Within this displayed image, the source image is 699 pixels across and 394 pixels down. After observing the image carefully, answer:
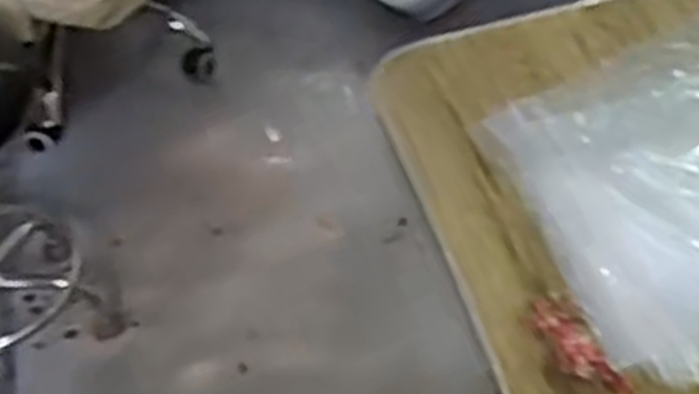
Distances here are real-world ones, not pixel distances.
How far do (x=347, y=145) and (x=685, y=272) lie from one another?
132.8 cm

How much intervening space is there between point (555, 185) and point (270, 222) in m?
1.137

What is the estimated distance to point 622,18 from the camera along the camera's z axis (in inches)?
31.85

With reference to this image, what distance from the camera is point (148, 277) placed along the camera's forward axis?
72.03 inches

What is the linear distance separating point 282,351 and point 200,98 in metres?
0.676

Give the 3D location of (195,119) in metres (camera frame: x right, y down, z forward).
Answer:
(-0.287, -0.143, 2.089)

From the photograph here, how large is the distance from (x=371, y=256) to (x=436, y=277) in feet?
0.472

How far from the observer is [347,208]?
72.80 inches

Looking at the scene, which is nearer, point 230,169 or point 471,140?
point 471,140

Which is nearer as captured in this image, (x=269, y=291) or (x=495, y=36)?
(x=495, y=36)

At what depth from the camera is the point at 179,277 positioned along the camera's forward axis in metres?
1.784

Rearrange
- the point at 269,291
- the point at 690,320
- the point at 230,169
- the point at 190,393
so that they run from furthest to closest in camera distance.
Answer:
the point at 230,169 → the point at 269,291 → the point at 190,393 → the point at 690,320

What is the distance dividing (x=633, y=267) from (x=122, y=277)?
1299 mm

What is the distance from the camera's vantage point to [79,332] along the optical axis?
1701 mm

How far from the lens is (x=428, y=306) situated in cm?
155.8

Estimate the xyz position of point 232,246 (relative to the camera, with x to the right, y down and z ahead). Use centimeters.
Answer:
(-18.9, 8.0, 180.7)

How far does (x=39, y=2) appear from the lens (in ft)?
5.910

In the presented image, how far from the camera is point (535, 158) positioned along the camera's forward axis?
0.706 m

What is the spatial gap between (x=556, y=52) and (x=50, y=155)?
4.865ft

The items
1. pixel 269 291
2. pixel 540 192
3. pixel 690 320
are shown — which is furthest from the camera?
pixel 269 291

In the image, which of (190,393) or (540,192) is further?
(190,393)

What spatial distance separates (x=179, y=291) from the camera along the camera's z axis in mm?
1770

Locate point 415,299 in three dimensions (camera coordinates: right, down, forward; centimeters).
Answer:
(9.3, 14.6, 159.2)
